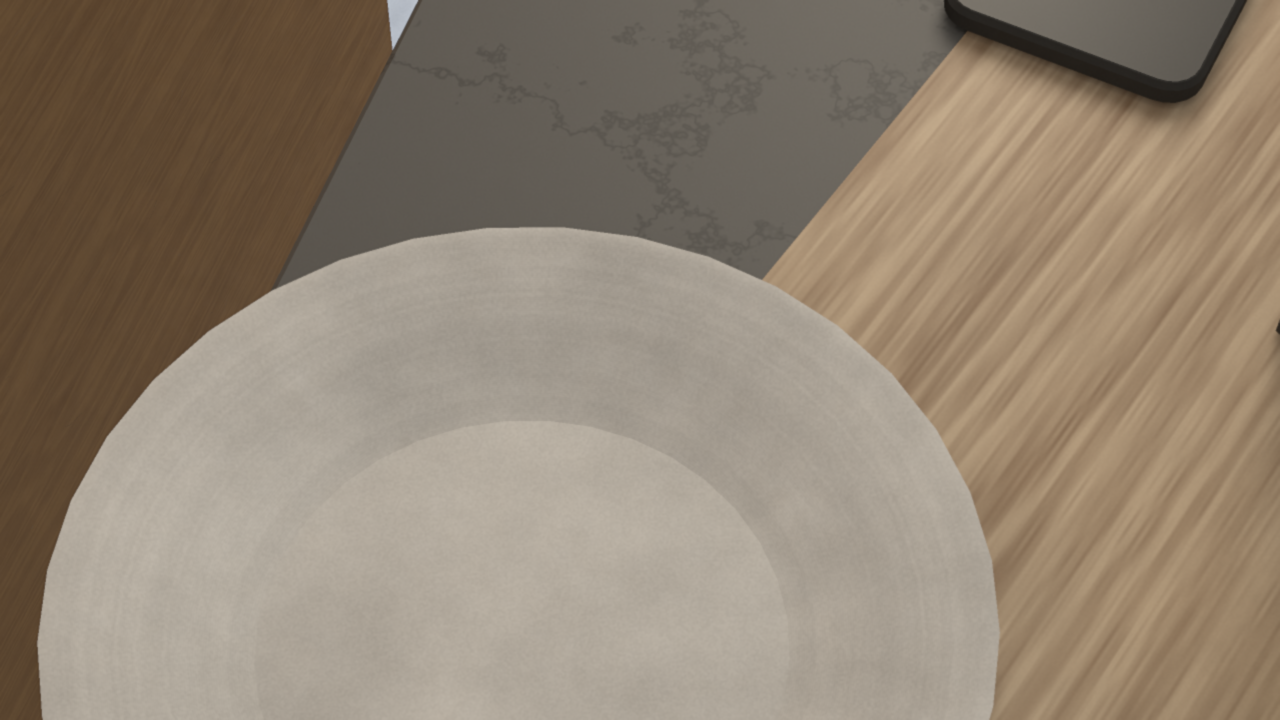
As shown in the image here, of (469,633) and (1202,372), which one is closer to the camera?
(469,633)

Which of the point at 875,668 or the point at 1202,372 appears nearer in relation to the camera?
the point at 875,668

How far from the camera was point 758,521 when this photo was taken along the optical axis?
63.1 cm

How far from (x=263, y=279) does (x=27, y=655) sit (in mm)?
263

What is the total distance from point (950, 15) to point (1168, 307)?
0.370ft

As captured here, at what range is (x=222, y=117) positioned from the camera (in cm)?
121.1

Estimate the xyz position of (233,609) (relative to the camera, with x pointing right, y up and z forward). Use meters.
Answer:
(-0.097, -0.059, 0.614)

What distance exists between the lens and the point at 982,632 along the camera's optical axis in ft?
1.946

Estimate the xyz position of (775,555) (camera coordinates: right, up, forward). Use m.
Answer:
(0.033, -0.047, 0.625)

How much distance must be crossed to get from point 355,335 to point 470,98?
0.322ft

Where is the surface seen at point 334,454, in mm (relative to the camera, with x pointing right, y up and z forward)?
(-76, -23, 639)

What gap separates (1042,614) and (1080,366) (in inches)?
2.96

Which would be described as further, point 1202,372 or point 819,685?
point 1202,372

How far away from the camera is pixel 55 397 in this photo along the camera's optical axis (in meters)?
1.103

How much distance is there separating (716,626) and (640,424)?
0.060 m

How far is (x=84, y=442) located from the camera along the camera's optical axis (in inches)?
45.21

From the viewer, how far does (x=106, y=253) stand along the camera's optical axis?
111.7cm

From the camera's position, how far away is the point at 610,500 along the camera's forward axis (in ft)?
2.083

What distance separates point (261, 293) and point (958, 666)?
2.610 ft

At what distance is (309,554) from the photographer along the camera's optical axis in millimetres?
625

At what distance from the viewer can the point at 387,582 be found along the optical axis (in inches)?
24.44
